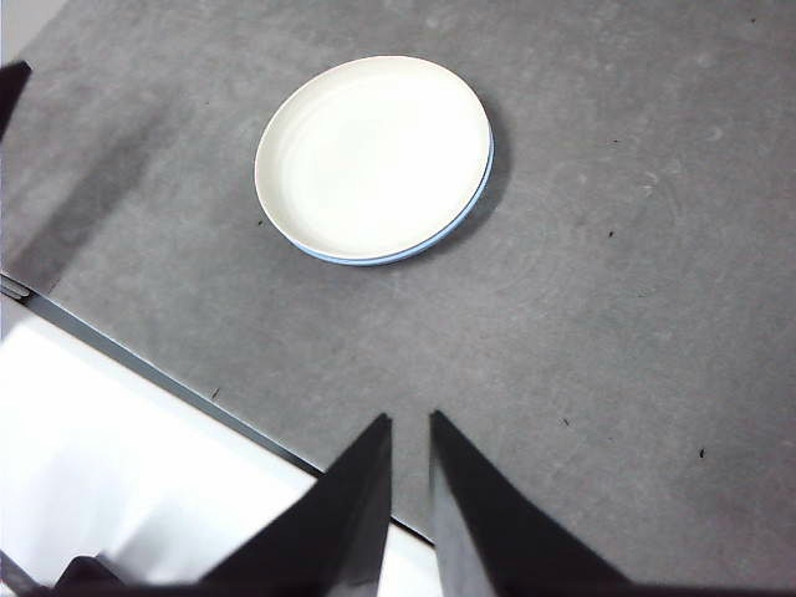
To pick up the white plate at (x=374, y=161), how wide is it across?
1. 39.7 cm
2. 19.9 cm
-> 2
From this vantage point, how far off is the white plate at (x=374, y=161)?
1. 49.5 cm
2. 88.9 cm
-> 1
